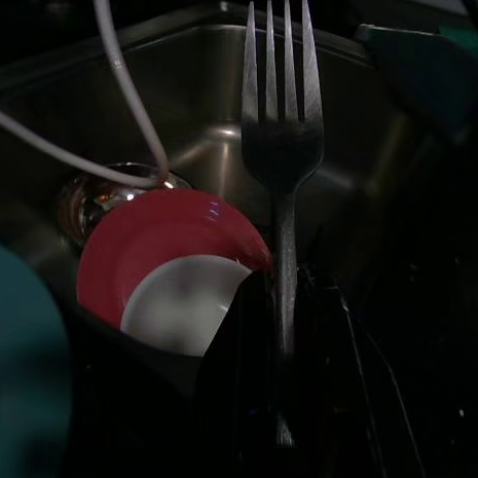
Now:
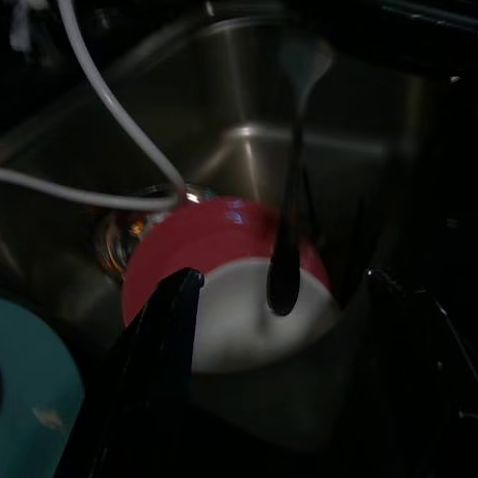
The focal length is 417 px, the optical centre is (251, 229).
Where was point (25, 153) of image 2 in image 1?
[11, 93]
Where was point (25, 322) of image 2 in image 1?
[7, 263]
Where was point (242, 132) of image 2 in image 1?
[223, 131]
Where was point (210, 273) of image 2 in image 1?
[174, 259]
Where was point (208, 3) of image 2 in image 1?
[223, 3]
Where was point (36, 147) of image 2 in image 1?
[24, 90]
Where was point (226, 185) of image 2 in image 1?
[197, 178]
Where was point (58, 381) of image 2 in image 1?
[38, 328]
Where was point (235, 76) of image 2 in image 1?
[232, 77]
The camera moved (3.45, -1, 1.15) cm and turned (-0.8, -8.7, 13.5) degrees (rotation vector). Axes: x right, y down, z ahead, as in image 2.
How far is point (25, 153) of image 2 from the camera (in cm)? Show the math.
Same point in image 1: (11, 93)
Lens distortion: small
With the camera's turn undone = (11, 93) rotated by (0.8, 8.7, -13.5) degrees = (65, 146)
Parallax in x = 65 - 25 = 40 px
Pixels from centre = 65 - 251 = -186 px
Depth = (focal length * move right - pixels from centre * move ahead) / parallax = (417 * 3.45 - (-186) * 1.15) / 40 = (1438.65 - (-213.9)) / 40 = 1652.55 / 40 = 41.3 cm
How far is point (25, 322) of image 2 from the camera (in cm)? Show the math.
Same point in image 1: (7, 263)
Lens distortion: small
With the camera's turn undone = (7, 263) rotated by (0.8, 8.7, -13.5) degrees = (98, 300)
Parallax in x = 98 - 25 = 73 px
Pixels from centre = 98 - 251 = -153 px
Depth = (focal length * move right - pixels from centre * move ahead) / parallax = (417 * 3.45 - (-153) * 1.15) / 73 = (1438.65 - (-175.95)) / 73 = 1614.6 / 73 = 22.1 cm
